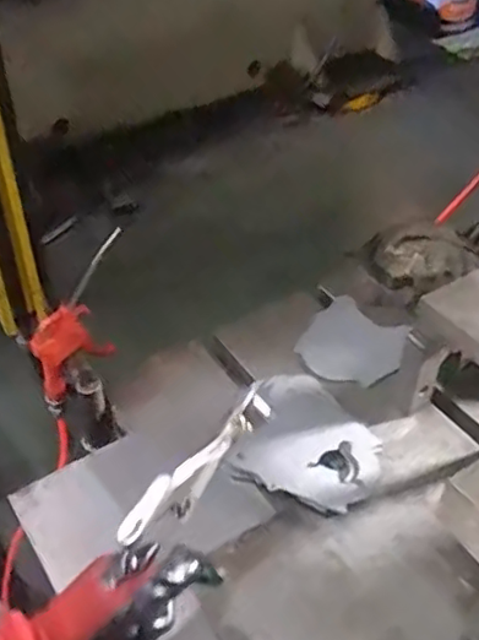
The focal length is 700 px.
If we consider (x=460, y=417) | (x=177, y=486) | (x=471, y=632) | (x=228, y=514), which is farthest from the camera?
(x=460, y=417)

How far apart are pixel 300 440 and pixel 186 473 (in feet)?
0.68

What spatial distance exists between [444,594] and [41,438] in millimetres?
1566

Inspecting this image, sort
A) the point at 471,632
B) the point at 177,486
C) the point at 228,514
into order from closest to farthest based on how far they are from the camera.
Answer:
1. the point at 177,486
2. the point at 471,632
3. the point at 228,514

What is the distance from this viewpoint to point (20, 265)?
2.411 feet

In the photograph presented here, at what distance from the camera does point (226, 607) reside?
583 millimetres

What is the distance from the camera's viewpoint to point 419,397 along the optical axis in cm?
74.6

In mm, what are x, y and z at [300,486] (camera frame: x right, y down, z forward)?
(56, 154, 670)

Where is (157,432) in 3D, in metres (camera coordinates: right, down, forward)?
(-0.085, 0.116, 0.732)

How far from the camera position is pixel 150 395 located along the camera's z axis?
75.8cm

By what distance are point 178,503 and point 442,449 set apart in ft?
1.04

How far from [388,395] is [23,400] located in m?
1.44

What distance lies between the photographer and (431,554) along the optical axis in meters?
0.62

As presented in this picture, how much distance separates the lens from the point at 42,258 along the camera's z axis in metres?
2.62

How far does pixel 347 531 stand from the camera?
25.31 inches

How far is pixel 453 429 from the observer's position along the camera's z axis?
73.8cm

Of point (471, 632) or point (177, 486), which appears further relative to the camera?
point (471, 632)

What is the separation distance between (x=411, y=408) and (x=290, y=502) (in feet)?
0.57

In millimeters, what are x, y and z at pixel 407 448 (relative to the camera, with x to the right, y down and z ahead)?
(164, 125, 711)

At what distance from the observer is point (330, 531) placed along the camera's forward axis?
0.64m

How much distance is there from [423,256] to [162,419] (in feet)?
1.26

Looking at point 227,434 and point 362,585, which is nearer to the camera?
point 227,434
